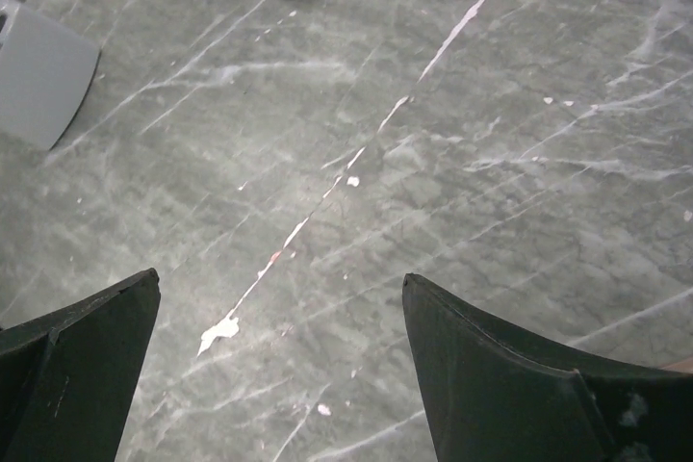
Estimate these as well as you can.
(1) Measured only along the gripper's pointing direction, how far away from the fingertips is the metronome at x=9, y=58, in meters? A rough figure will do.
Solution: 0.18 m
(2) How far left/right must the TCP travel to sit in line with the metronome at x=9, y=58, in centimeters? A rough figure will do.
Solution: Left by 18 cm
